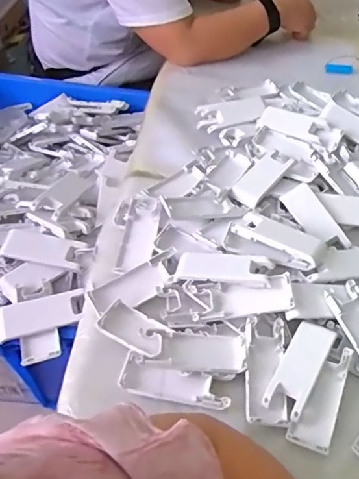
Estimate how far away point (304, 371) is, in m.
0.447
